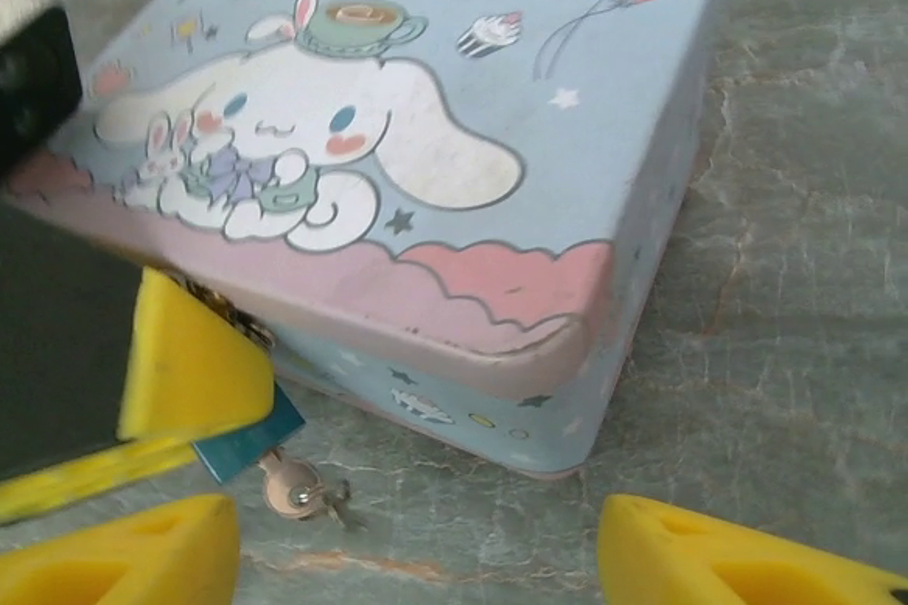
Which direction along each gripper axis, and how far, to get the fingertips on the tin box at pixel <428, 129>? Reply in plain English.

The TCP reaches the tin box at pixel <428, 129> after a tool-frame translation of 0.2cm to the right, 4.8cm up and 6.0cm forward.

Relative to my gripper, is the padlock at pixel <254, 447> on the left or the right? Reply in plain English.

With the gripper as reference, the padlock at pixel <254, 447> sits to the left.

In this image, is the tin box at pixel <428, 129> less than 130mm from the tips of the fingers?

Yes.

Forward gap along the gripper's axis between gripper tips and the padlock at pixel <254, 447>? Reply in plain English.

For the fingertips to be even with the padlock at pixel <254, 447>, the arm must advance 4.3cm.

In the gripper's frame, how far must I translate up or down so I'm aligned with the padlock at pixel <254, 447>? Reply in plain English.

The TCP, moving up or down in the gripper's own frame to center on the padlock at pixel <254, 447>, needs to go 2.1cm down.

